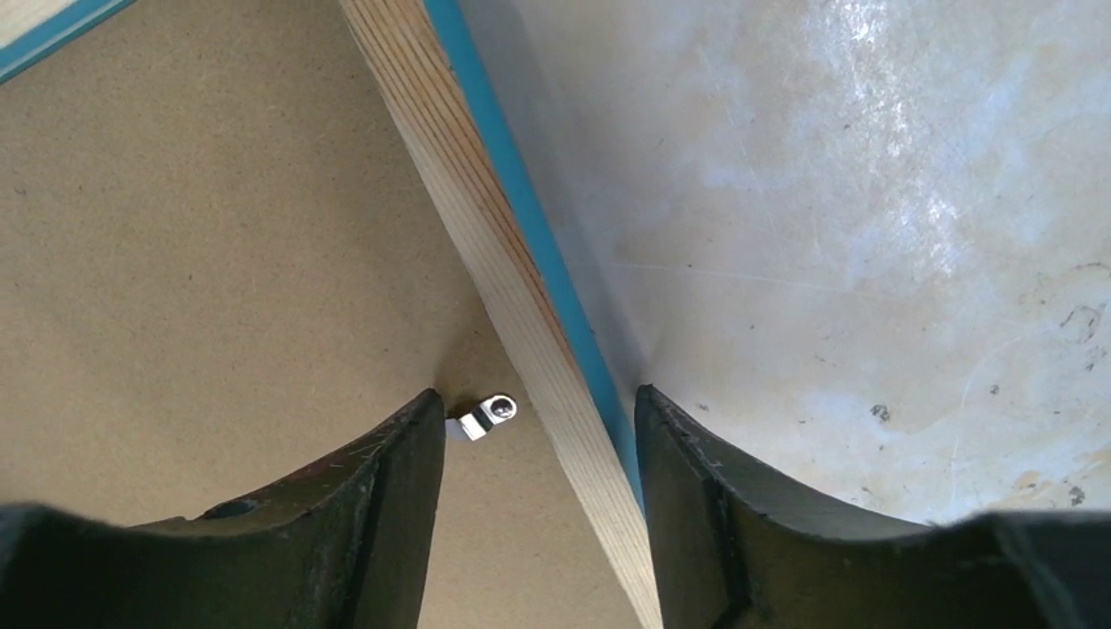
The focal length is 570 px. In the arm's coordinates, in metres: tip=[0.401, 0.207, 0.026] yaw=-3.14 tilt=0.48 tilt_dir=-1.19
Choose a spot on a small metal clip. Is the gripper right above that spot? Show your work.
Small metal clip: at (495, 409)
Where the gripper would land: (543, 389)
Offset right in the picture: about -0.014 m
Offset up in the picture: about -0.009 m
Picture right, in the arm's axes = (cos(yaw), sin(yaw)) = (cos(-3.14), sin(-3.14)) = (-1.000, -0.002)
Picture up, in the arm's axes = (-sin(yaw), cos(yaw)) = (0.002, -1.000)
Move = offset right * picture right + offset up * picture up = -0.014 * (-1.000, -0.002) + (-0.009) * (0.002, -1.000) = (0.014, 0.009) m
New position = tip + move = (0.401, 0.207) + (0.014, 0.009) = (0.415, 0.216) m
Length of the move = sqrt(0.014^2 + 0.009^2) = 0.017 m
Lined up (within 0.02 m)? 0.017 < 0.02, so yes
